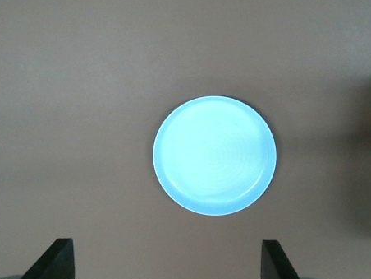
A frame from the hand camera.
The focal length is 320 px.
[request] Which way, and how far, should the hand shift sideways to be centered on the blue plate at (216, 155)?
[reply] Right by 55 millimeters.
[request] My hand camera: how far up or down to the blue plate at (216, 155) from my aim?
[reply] Up by 5 millimeters.
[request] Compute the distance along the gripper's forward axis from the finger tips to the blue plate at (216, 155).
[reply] Approximately 330 millimeters.
